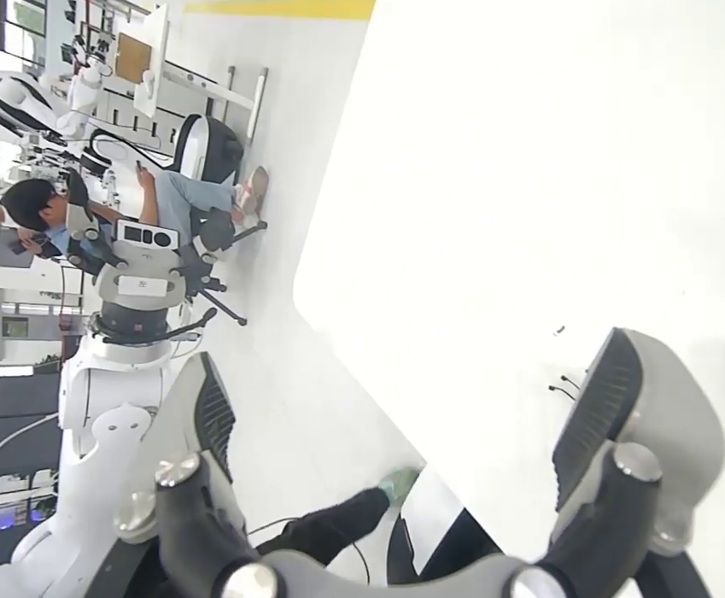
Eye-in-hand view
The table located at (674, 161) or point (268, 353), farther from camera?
The farther one is point (268, 353).

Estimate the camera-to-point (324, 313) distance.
Looks like 62.5 cm.

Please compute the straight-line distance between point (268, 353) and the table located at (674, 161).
Best guess: 230.4 cm.

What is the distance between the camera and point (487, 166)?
Depth: 39.5 cm.

